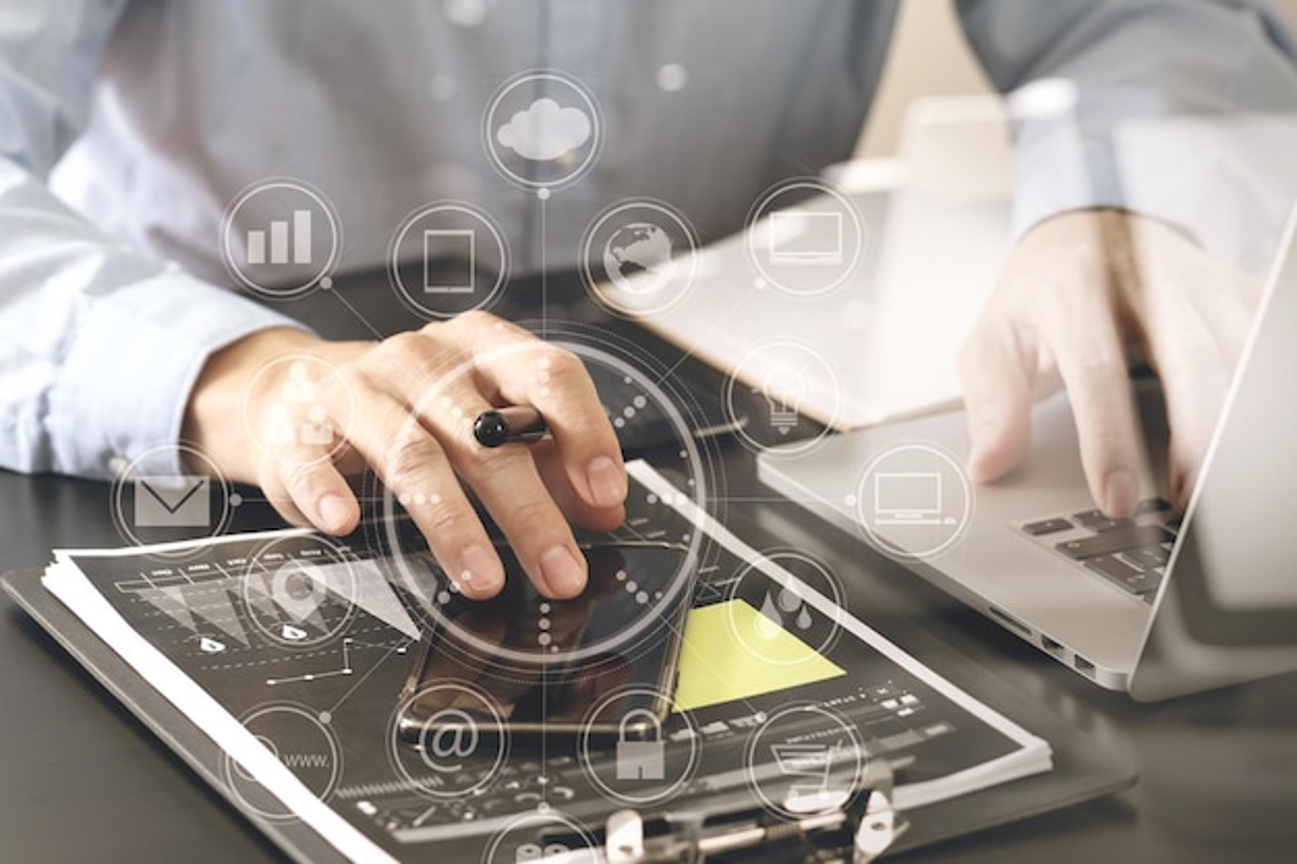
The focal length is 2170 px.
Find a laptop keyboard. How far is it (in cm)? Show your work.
Pixel: (1115, 543)
Edge pixels: (1018, 527), (1169, 552)
Span in pixels = √((1169 − 1018)² + (552 − 527)²) = 153 px
True span ≈ 4.7 cm
Depth = focal length × true span / span in pixels = 2170 × 4.7 / 153 = 66.7 cm
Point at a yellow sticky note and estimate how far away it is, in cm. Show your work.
Pixel: (742, 657)
Edge pixels: (680, 655), (846, 672)
Span in pixels = √((846 − 680)² + (672 − 655)²) = 167 px
True span ≈ 4.7 cm
Depth = focal length × true span / span in pixels = 2170 × 4.7 / 167 = 61.1 cm
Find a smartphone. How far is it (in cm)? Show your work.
Pixel: (556, 651)
Edge pixels: (402, 697), (688, 608)
Span in pixels = √((688 − 402)² + (697 − 608)²) = 300 px
True span ≈ 8.3 cm
Depth = focal length × true span / span in pixels = 2170 × 8.3 / 300 = 60.0 cm
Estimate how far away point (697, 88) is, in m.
0.734
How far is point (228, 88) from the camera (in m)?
0.723
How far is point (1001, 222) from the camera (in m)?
0.686
